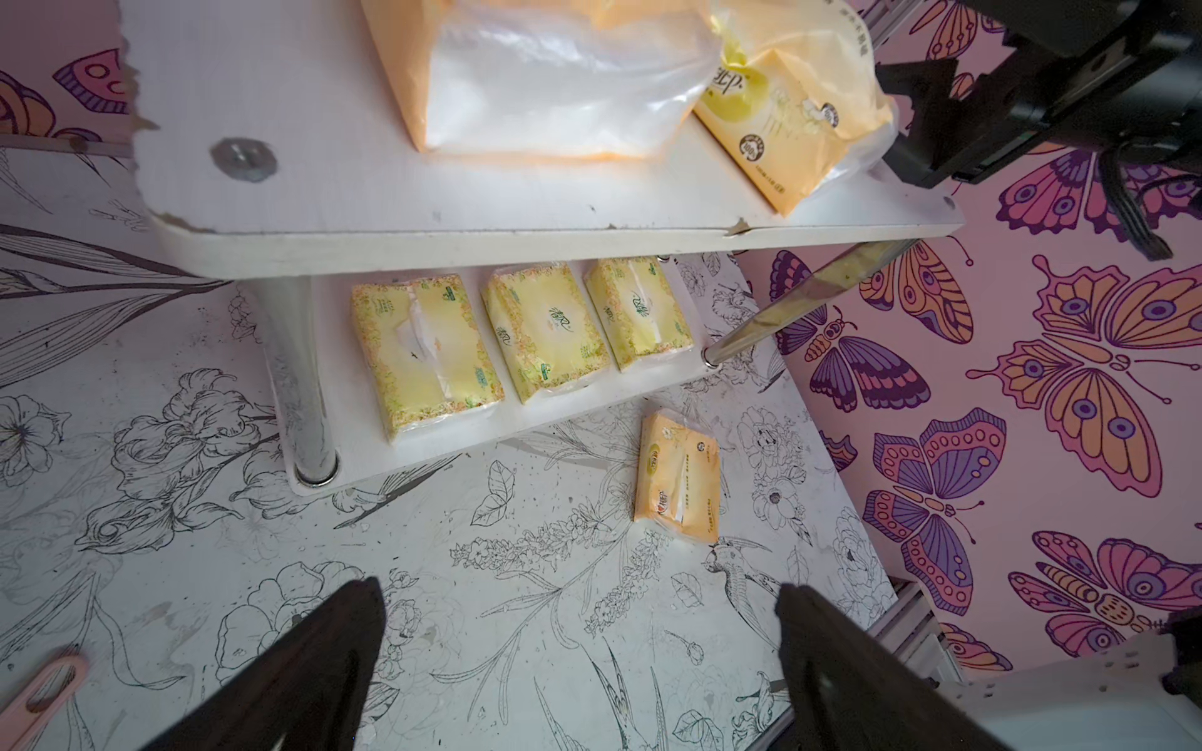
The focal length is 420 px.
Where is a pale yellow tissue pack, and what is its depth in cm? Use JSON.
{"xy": [415, 321], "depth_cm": 34.9}
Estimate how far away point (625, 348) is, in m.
0.46
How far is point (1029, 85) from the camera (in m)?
0.19
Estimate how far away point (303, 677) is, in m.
0.07
